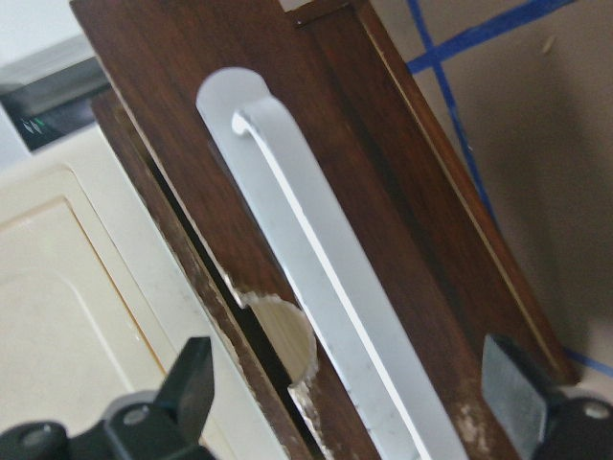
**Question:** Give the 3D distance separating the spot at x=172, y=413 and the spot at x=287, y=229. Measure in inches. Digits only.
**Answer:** 3.1

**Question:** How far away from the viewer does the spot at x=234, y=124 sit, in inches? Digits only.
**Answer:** 6.1

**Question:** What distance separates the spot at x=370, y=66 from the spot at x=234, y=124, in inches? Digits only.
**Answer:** 7.7

